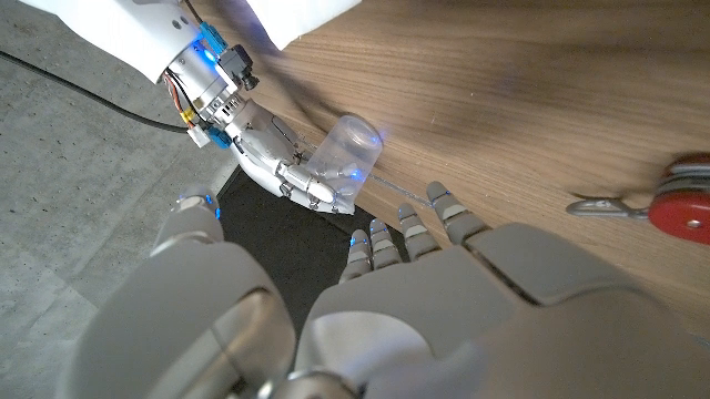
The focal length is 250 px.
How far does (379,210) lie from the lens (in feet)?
1.971

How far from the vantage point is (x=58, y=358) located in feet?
3.006

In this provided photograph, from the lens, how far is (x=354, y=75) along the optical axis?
0.248 m

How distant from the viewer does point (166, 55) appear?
23.6 centimetres

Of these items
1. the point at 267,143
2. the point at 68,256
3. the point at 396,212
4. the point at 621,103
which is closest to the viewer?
the point at 621,103

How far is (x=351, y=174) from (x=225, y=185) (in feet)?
2.933

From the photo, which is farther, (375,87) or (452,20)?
(375,87)

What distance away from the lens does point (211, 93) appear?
264 mm

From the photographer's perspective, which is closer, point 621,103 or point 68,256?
point 621,103

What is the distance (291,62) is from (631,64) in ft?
0.983

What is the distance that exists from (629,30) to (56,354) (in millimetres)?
1541

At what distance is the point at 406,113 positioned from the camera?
0.243 m

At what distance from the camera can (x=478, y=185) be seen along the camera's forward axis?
0.866 feet

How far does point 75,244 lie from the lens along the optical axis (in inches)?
31.20

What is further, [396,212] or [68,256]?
[68,256]

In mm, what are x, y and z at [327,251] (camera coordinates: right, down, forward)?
(-64, 120, 719)

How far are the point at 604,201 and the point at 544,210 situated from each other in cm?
5.8

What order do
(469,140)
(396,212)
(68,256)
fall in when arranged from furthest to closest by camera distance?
(68,256)
(396,212)
(469,140)

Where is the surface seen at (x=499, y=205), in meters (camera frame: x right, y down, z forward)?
(0.163, -0.001, 0.268)

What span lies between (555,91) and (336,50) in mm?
177

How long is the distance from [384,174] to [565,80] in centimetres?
27.5

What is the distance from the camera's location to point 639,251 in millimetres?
196

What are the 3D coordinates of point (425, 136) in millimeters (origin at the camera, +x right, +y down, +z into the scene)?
(78, -66, 254)
